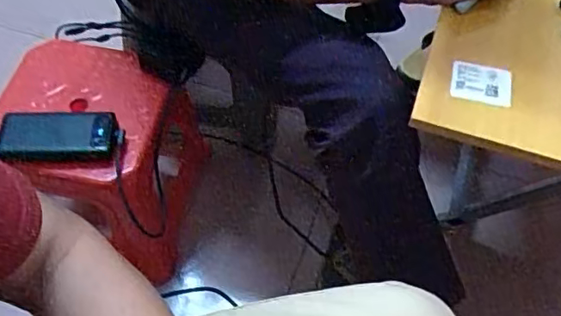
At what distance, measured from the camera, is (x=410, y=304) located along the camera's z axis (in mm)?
479

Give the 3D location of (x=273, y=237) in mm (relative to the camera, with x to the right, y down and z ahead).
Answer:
(-13, 145, 1062)

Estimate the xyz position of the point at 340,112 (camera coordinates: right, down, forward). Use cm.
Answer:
(8.9, -6.8, 86.6)

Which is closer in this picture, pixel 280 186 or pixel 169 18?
pixel 169 18

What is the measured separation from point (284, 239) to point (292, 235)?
0.056ft

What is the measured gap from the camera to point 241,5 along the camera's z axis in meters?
0.72

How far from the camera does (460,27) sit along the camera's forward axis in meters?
0.69

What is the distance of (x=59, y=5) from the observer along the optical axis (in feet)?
3.03

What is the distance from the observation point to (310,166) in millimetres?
990

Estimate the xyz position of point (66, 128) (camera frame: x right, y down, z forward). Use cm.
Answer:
(-28.8, -3.9, 77.4)

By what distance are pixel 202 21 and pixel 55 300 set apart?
505 mm

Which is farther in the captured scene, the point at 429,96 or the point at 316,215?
the point at 316,215

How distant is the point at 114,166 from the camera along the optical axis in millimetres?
771

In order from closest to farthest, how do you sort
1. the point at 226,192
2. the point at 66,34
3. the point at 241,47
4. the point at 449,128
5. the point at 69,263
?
the point at 69,263, the point at 449,128, the point at 241,47, the point at 66,34, the point at 226,192

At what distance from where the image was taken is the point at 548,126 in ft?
1.90

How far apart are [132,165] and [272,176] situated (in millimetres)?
312

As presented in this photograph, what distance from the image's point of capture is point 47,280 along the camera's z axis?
0.38 meters

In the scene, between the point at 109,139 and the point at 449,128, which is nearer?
the point at 449,128

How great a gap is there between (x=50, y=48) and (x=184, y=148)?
293 mm

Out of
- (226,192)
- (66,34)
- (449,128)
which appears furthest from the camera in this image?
(226,192)

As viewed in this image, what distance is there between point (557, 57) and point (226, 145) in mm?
569

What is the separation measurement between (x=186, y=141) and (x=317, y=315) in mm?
628

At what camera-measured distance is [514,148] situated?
0.56 meters
